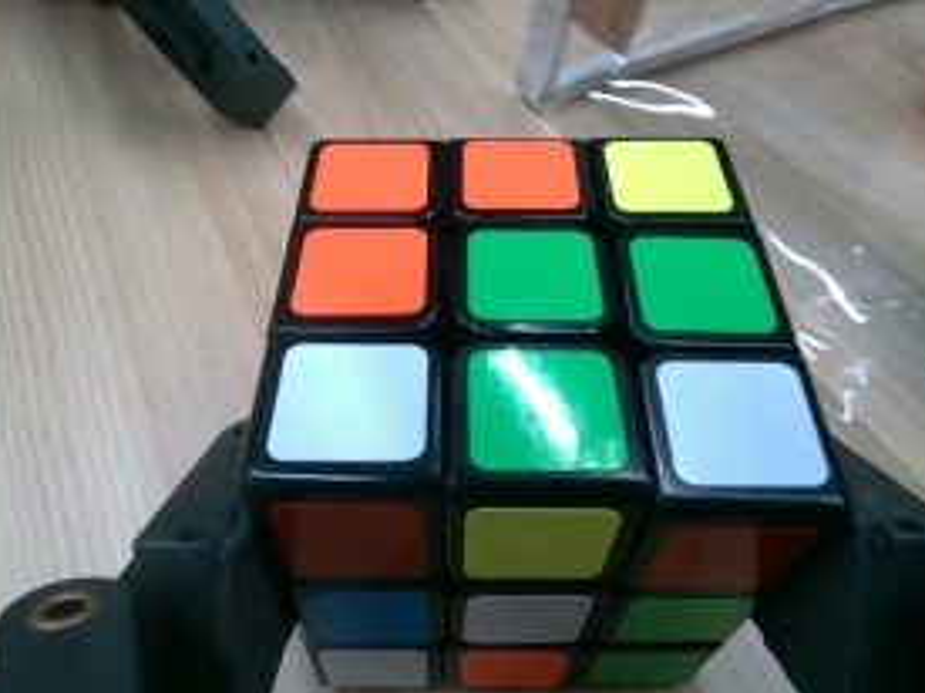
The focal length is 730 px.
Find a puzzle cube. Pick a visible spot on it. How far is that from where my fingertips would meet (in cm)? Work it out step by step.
Where the fingertips would meet: at (511, 446), depth ≈ 11.2 cm
Puzzle cube: at (546, 479), depth ≈ 6.6 cm
Forward = object depth − fingertip depth = 6.6 − 11.2 = -4.6 cm
Right of the fingertips ≈ 0.0 cm
Down from the fingertips ≈ 0.0 cm
Straight-line distance = √(forward² + right² + down²) = √((-4.6)² + 0.0² + 0.0²) = 4.6 cm
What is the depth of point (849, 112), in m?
0.193
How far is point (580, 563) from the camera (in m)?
0.072
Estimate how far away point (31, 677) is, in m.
0.056
